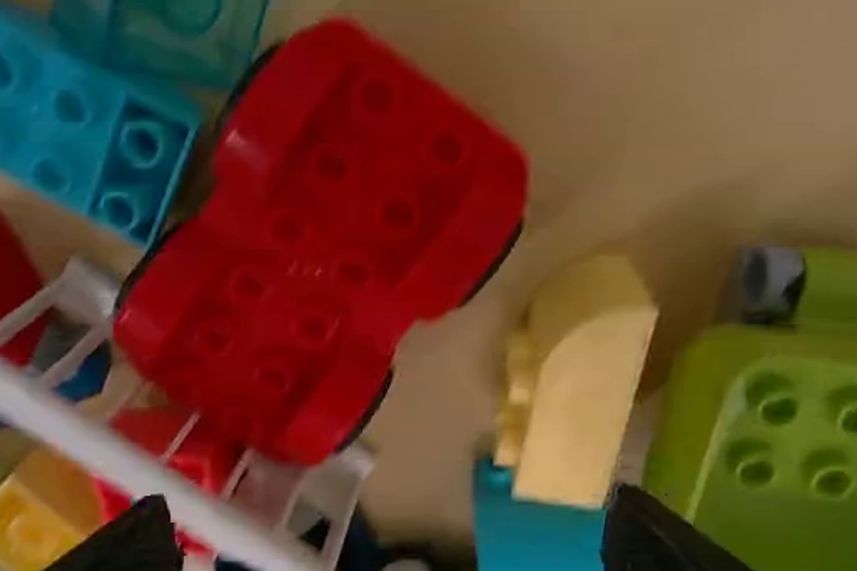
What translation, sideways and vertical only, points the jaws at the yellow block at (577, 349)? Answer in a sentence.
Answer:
I'd say 3.8 centimeters right and 0.5 centimeters up.
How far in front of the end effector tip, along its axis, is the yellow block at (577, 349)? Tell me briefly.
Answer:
4.1 centimeters or so.
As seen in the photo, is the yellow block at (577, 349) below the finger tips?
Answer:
No.
